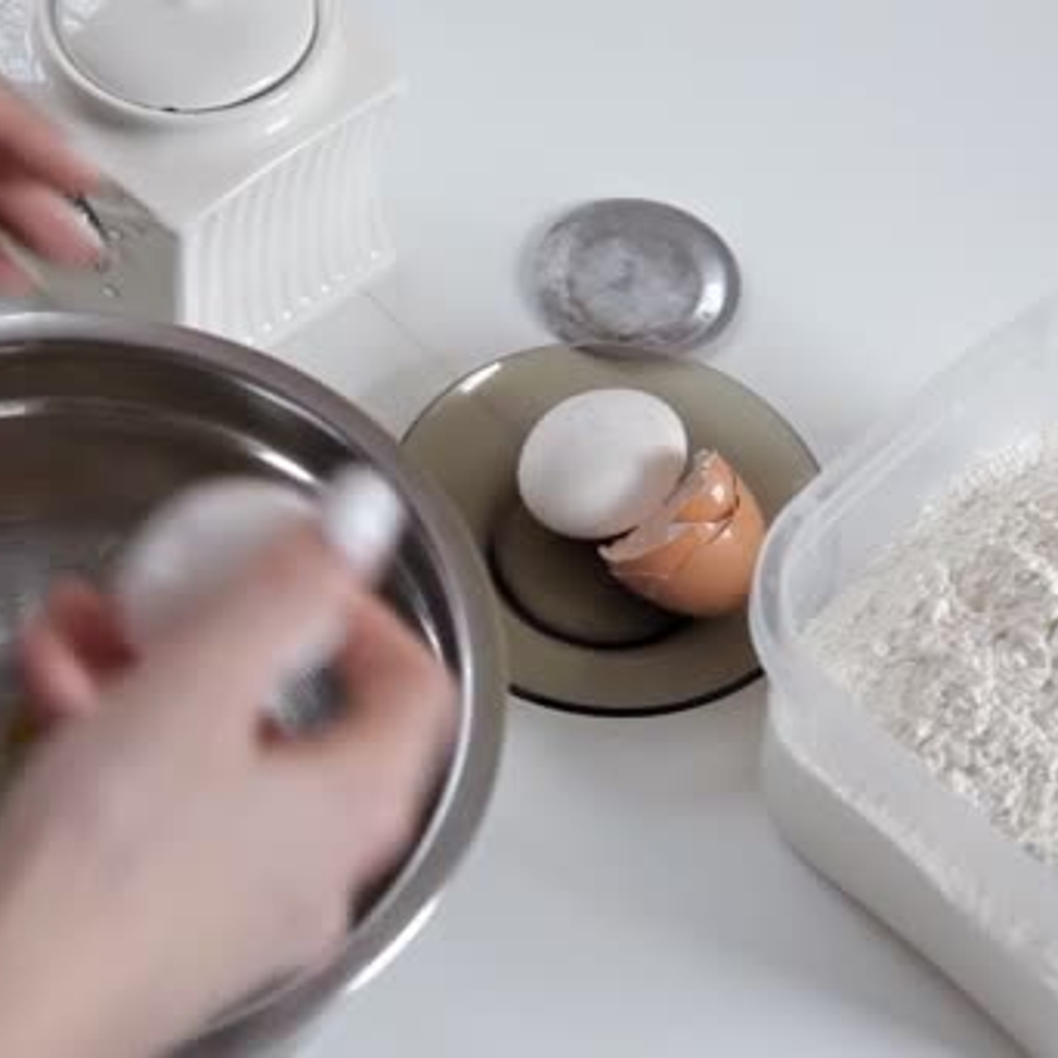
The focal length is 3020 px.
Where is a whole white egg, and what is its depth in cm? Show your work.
Position in the image: (601, 462)
Endpoints: (524, 502), (682, 422)
Apparent span = √((682 - 524)² + (502 - 422)²) = 177 px
Actual span ≈ 5.2 cm
Distance from the camera = focal length · actual span / apparent span = 3020 · 5.2 / 177 = 88.7 cm
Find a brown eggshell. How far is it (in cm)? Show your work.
Position in the image: (694, 546)
Endpoints: (645, 598), (747, 484)
Apparent span = √((747 - 645)² + (598 - 484)²) = 153 px
Actual span ≈ 4.4 cm
Distance from the camera = focal length · actual span / apparent span = 3020 · 4.4 / 153 = 86.8 cm
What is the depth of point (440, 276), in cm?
97.7
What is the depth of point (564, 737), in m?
0.89
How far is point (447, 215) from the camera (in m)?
0.99
